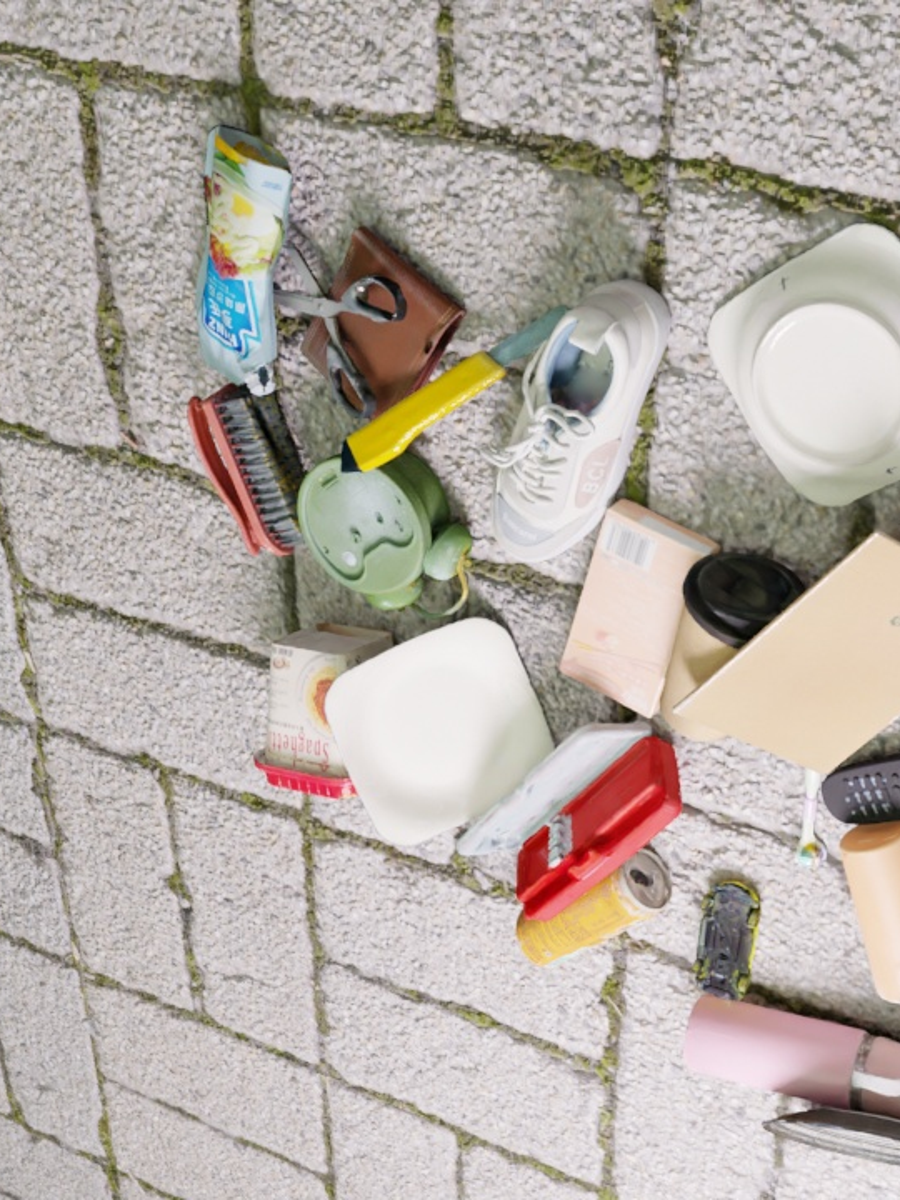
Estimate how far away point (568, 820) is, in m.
1.18
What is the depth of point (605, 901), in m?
1.26
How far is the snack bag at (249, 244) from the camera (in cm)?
116.1
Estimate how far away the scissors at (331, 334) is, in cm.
114.0
